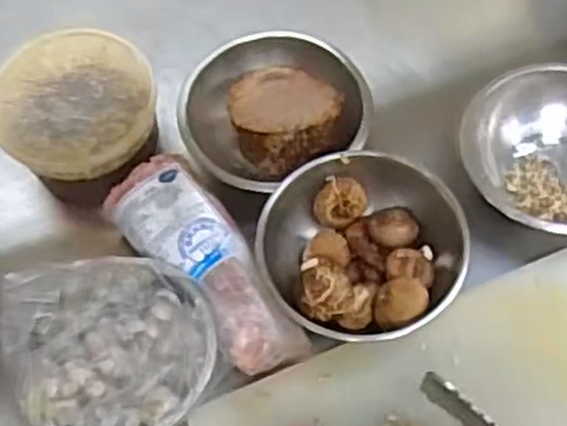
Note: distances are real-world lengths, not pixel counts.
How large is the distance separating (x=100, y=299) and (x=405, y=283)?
24.1cm

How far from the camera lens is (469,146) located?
0.703 metres

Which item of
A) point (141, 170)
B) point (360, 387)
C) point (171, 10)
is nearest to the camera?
point (360, 387)

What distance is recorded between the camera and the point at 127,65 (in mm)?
724

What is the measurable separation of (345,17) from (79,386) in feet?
1.550

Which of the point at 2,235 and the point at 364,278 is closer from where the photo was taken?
the point at 364,278

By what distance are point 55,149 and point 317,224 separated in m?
0.235

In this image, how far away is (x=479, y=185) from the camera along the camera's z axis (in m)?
0.696

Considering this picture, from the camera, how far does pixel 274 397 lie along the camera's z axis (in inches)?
24.97

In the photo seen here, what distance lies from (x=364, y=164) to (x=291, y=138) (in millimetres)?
70

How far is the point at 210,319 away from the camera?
0.624 m

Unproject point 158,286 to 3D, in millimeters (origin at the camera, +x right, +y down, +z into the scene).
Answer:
(-100, 60, 638)

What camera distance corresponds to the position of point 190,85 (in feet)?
2.499

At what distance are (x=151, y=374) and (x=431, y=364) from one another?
22.6 cm

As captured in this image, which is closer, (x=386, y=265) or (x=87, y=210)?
(x=386, y=265)

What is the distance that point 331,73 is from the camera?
75.2 centimetres

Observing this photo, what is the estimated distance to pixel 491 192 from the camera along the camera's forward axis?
70.3 centimetres

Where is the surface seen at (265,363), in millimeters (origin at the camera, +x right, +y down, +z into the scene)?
(-14, 120, 621)

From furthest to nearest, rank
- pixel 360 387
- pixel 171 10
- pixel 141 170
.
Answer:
pixel 171 10
pixel 141 170
pixel 360 387

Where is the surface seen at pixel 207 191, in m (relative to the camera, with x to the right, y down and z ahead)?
(-0.066, -0.019, 0.699)

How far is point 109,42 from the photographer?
73.6 centimetres

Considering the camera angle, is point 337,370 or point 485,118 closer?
point 337,370

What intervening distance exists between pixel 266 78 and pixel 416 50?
0.561 ft
